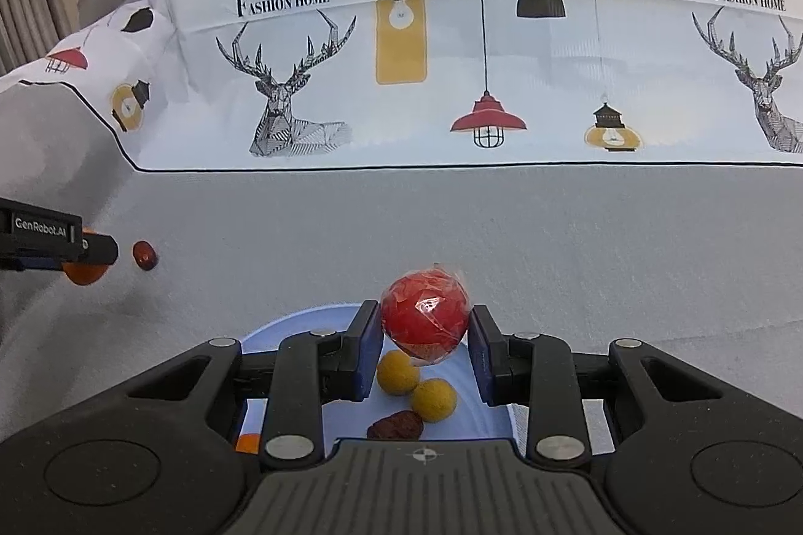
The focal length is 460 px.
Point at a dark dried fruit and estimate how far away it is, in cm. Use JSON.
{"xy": [397, 424], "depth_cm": 23.6}
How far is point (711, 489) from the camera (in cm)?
4.2
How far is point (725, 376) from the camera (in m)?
0.242
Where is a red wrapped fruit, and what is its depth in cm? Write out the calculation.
Position in the image: (425, 316)
Opposite edges: (396, 344), (459, 280)
Size in the image = sqrt((459 - 396)**2 + (344 - 280)**2) = 90 px
Actual size ~ 2.8 cm
Depth = focal length * actual size / size in the image = 460 * 2.8 / 90 = 14.3 cm
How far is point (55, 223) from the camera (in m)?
0.163
